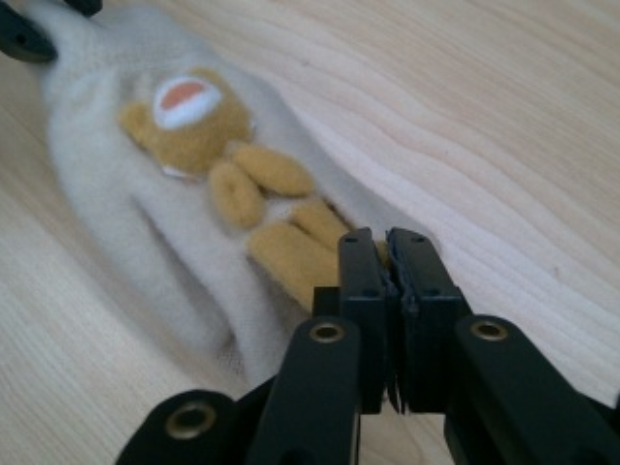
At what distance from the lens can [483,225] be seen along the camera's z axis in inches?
7.61

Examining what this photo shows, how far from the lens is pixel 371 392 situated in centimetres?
7.4

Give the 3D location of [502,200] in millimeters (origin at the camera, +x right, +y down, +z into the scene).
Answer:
(94, -16, 197)

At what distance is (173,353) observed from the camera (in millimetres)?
181

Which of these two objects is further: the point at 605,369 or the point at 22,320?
the point at 22,320

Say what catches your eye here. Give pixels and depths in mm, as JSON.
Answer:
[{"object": "glove", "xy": [167, 194], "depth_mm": 155}]

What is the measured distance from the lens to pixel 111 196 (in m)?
0.154

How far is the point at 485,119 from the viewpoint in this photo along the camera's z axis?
8.39 inches

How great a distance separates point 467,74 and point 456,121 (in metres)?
0.032

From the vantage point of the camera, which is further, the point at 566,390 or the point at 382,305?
the point at 382,305

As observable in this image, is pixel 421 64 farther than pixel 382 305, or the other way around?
pixel 421 64

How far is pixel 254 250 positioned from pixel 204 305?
3.2cm

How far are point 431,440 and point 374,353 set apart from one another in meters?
0.113

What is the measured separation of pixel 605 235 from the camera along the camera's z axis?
188 mm

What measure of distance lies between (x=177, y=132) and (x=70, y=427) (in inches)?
4.89

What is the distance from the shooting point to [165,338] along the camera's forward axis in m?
0.184

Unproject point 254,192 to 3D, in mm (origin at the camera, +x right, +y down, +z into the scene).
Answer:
(-20, -14, 155)

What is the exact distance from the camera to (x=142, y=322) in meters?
0.187
